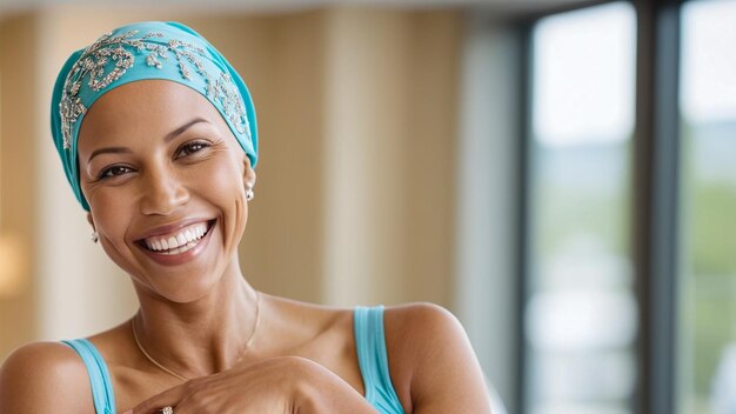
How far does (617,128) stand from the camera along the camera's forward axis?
355 inches

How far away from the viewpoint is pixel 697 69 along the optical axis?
8.23 m

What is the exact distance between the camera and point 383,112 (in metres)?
10.1

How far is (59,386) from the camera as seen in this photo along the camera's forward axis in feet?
7.26

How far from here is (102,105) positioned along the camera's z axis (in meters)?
2.11

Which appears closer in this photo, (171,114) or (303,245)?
(171,114)

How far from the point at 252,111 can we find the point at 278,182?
811 centimetres

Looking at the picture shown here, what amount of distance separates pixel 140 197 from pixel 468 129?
25.4ft

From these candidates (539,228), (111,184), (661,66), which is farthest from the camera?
(539,228)

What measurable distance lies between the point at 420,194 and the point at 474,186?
357 mm

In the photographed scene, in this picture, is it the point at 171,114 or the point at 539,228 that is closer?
the point at 171,114

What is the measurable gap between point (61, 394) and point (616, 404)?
707cm

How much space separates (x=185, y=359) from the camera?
7.55 feet

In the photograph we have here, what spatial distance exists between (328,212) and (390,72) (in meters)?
0.82

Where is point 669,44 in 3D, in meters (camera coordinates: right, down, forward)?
(1.34, -0.72, 8.42)

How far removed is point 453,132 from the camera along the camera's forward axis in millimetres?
9798

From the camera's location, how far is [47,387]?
2.20 metres

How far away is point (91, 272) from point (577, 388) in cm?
296

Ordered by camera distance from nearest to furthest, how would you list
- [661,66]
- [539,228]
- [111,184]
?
[111,184], [661,66], [539,228]

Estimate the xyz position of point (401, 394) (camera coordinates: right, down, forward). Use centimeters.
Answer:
(4, 23, 235)

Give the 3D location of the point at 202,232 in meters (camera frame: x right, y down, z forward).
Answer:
(-0.18, 0.03, 2.11)

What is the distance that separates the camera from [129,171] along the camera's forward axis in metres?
2.10

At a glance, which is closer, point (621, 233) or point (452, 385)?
point (452, 385)
